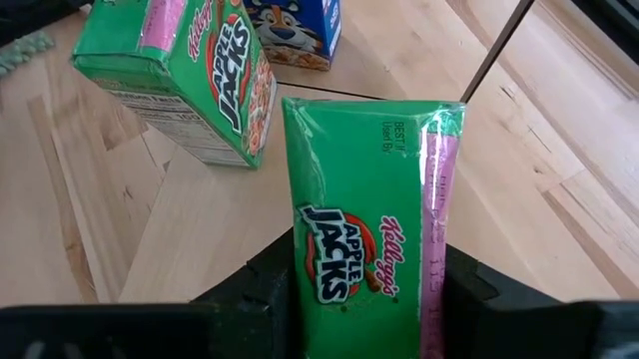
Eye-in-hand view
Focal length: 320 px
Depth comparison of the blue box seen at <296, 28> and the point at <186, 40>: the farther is the blue box seen at <296, 28>.
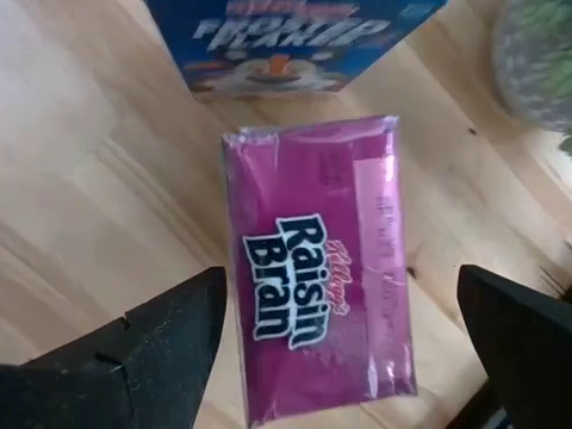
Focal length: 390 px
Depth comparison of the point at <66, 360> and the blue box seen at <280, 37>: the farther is the blue box seen at <280, 37>.
